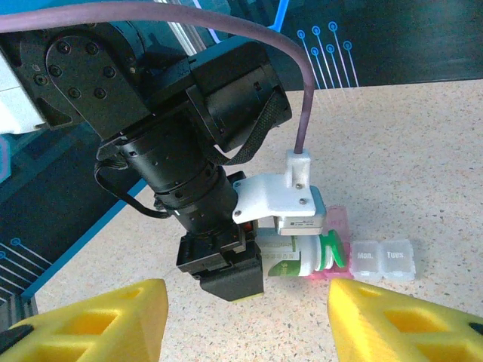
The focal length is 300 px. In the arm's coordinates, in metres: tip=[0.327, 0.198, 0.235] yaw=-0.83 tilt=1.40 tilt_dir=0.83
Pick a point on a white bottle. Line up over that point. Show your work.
White bottle: pixel (287, 256)
Spot straight below the gripper: below the picture
Offset right in the picture ≈ -0.028 m
Offset up in the picture ≈ 0.131 m
Picture right, in the arm's axes = (cos(yaw), sin(yaw)) = (cos(-0.83), sin(-0.83)) = (0.675, -0.738)
Picture up, in the arm's axes = (-sin(yaw), cos(yaw)) = (0.738, 0.675)
Move = offset right * picture right + offset up * picture up = -0.028 * (0.675, -0.738) + 0.131 * (0.738, 0.675) = (0.078, 0.109) m
Target = tip + move = (0.327, 0.198) + (0.078, 0.109) = (0.405, 0.307) m
Distance to move = sqrt(0.078^2 + 0.109^2) = 0.134 m
Already lined up (within 0.02 m)? 0.134 >= 0.02, so no
